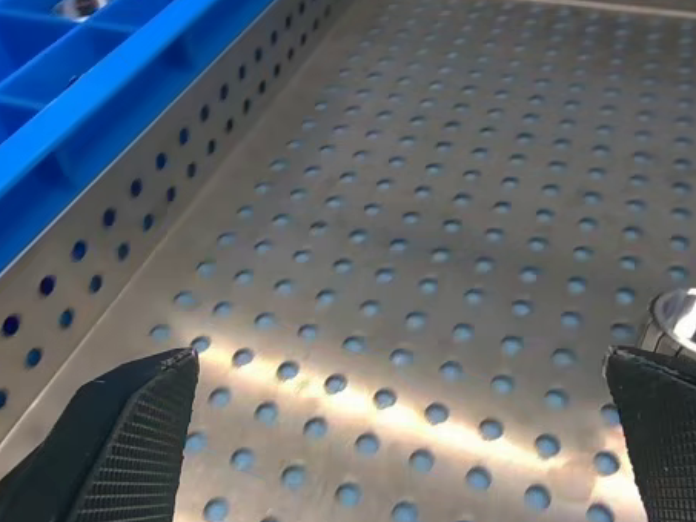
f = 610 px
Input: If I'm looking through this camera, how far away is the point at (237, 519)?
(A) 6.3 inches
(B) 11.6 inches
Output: (A) 6.3 inches
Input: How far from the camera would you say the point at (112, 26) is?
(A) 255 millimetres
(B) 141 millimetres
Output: (A) 255 millimetres
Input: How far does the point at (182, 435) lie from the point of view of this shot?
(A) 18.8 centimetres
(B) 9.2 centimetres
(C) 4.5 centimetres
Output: (B) 9.2 centimetres
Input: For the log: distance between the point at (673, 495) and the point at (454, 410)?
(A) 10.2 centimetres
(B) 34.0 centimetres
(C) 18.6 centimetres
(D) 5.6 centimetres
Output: (A) 10.2 centimetres
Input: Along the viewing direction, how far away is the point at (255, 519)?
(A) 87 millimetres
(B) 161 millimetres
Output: (B) 161 millimetres
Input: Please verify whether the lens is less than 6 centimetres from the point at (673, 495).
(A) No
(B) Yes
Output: (A) No
